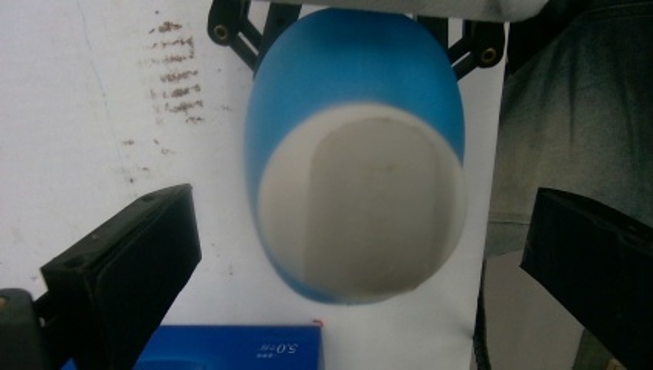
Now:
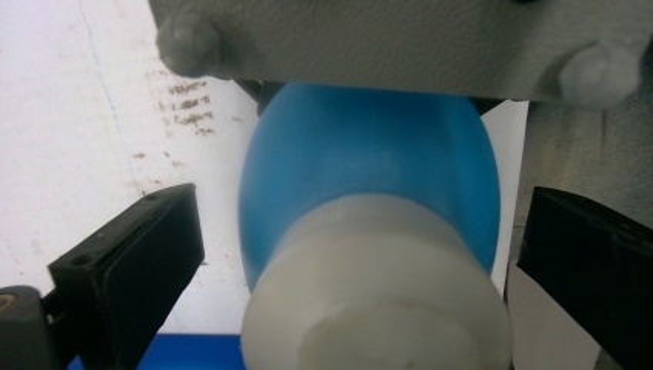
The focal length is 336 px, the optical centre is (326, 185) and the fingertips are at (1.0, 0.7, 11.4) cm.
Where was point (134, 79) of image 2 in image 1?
[126, 66]
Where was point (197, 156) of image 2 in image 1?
[187, 143]
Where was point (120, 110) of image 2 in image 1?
[111, 96]
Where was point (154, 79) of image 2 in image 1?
[146, 67]
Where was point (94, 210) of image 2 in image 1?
[80, 197]
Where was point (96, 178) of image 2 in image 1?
[83, 164]
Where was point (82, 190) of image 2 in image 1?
[68, 177]
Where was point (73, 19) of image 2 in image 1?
[67, 6]
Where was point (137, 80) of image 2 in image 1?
[129, 68]
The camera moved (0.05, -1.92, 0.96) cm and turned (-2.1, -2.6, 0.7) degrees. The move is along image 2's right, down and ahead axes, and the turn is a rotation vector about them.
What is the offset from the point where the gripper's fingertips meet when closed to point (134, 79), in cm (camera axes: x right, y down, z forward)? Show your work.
In image 1: (126, 66)
Lens distortion: small
With the camera's turn undone = (126, 66) rotated by (2.1, 2.6, -0.7) degrees = (142, 58)
Shift in y = 58 - 79 = -21 px
Pixels from centre = 58 - 185 = -127 px
Depth = (focal length × move down - pixels from centre × move ahead) / shift = (336 × (-1.92) - (-127) × 0.96) / (-21) = (-645.12 - (-121.92)) / (-21) = -523.2 / (-21) = 24.9 cm
Right of the camera ≈ -14.4 cm
Down from the camera ≈ -8.0 cm
Offset = (right, down, depth) - fingertips = (-14.4, -8.0, 24.9) - (1.0, 0.7, 11.4) = (-15.4, -8.7, 13.5) cm
If I closed now, would that point be between the fingertips? no
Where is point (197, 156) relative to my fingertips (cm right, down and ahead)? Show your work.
In image 1: (187, 143)
Lens distortion: small
With the camera's turn undone = (187, 143) rotated by (2.1, 2.6, -0.7) degrees = (203, 133)
Shift in y = 133 - 156 = -23 px
Pixels from centre = 133 - 185 = -52 px
Depth = (focal length × move down - pixels from centre × move ahead) / shift = (336 × (-1.92) - (-52) × 0.96) / (-23) = (-645.12 - (-49.92)) / (-23) = -595.2 / (-23) = 25.9 cm
Right of the camera = (x - centre x) × depth / focal length = (197 - 326) × 25.9 / 336 = -9.9 cm
Down from the camera = (y - centre y) × depth / focal length = (156 - 185) × 25.9 / 336 = -2.2 cm
Offset = (right, down, depth) - fingertips = (-9.9, -2.2, 25.9) - (1.0, 0.7, 11.4) = (-10.9, -2.9, 14.5) cm
If I closed now, would that point be between the fingertips? no
